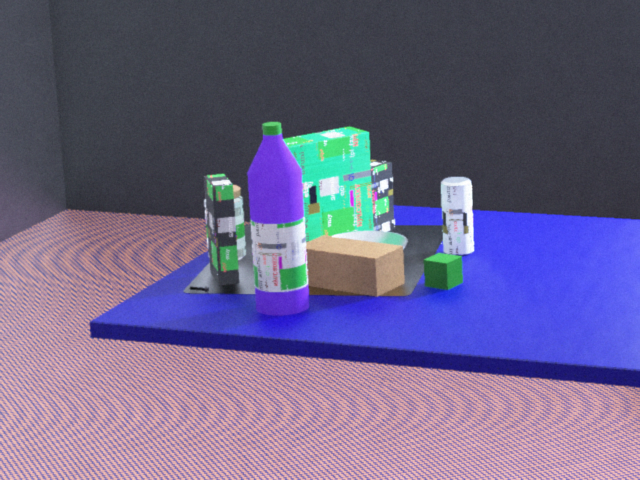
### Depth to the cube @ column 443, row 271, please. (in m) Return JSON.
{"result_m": 3.7}

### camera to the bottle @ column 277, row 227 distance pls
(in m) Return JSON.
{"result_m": 3.6}

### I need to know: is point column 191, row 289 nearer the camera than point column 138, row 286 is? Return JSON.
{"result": true}

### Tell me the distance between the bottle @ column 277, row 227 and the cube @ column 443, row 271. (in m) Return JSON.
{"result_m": 0.3}

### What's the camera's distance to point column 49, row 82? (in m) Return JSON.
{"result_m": 7.9}

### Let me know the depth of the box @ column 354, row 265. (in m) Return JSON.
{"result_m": 3.7}

